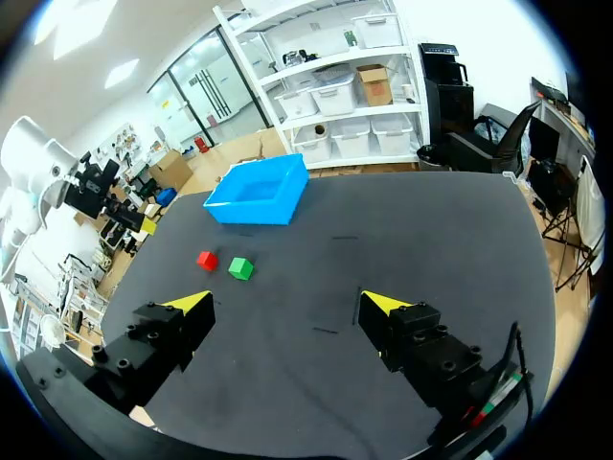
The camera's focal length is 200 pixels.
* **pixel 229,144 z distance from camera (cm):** 338
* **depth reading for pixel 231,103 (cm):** 315
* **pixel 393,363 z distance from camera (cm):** 6
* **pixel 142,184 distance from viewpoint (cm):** 330
